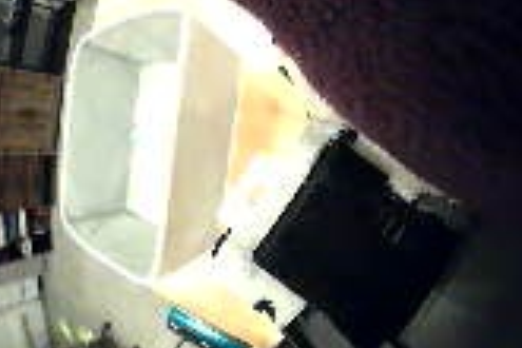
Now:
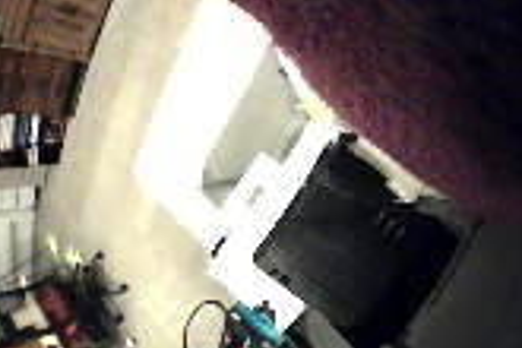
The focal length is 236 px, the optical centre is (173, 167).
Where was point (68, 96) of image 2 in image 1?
[45, 189]
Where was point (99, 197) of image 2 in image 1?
[93, 271]
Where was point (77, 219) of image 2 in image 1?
[80, 298]
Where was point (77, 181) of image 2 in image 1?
[73, 265]
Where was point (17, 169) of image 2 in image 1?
[15, 262]
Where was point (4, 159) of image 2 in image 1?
[1, 255]
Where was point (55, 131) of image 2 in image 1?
[41, 222]
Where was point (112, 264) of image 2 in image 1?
[119, 331]
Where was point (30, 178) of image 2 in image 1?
[29, 270]
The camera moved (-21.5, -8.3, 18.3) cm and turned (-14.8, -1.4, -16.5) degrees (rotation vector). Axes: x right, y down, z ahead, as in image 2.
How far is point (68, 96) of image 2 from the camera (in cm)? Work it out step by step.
Match in image 1: (45, 189)
Lens distortion: too large to triangulate
Depth by eye ~ 215.2 cm
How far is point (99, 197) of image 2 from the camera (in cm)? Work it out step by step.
Match in image 1: (93, 271)
Lens distortion: too large to triangulate
Depth by eye ~ 199.0 cm
